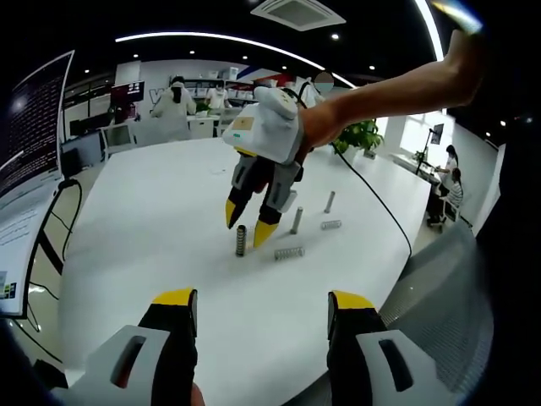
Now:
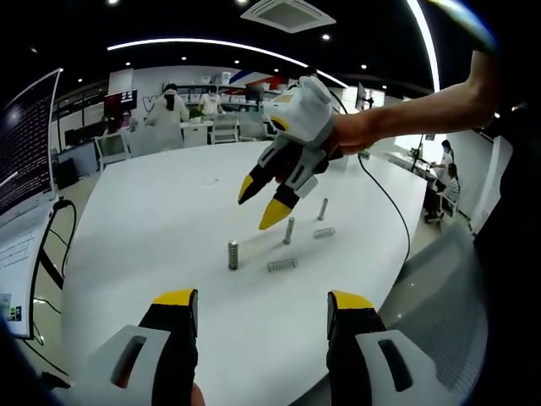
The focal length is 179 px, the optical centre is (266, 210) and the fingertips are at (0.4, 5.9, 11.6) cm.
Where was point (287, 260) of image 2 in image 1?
[294, 248]
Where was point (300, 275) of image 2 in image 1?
[305, 265]
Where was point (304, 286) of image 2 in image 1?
[309, 277]
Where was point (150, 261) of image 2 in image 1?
[153, 247]
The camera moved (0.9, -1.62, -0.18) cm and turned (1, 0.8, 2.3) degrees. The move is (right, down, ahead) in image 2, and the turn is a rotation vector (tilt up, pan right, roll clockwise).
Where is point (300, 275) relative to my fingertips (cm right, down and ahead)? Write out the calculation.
Match in image 1: (305, 265)
Lens distortion: small
With the camera's turn undone = (305, 265) rotated by (-1, -0.8, -2.3) degrees = (305, 267)
Parallax in y = 267 - 275 = -8 px, too small to triangulate
Estimated depth ≈ 29.1 cm
Right of the camera ≈ 5.9 cm
Down from the camera ≈ 11.1 cm
Offset = (right, down, depth) - fingertips = (5.9, 11.1, 29.1) - (0.4, 5.9, 11.6) = (5.5, 5.2, 17.5) cm
Between the fingers? no
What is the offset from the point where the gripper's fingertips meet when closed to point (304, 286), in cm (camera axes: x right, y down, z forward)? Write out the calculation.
Match in image 1: (309, 277)
Lens distortion: small
With the camera's turn undone = (309, 277) rotated by (-1, -0.8, -2.3) degrees = (309, 279)
Parallax in y = 279 - 286 = -7 px, too small to triangulate
Estimated depth ≈ 27.1 cm
Right of the camera ≈ 6.4 cm
Down from the camera ≈ 12.4 cm
Offset = (right, down, depth) - fingertips = (6.4, 12.4, 27.1) - (0.4, 5.9, 11.6) = (6.0, 6.5, 15.5) cm
Between the fingers? no
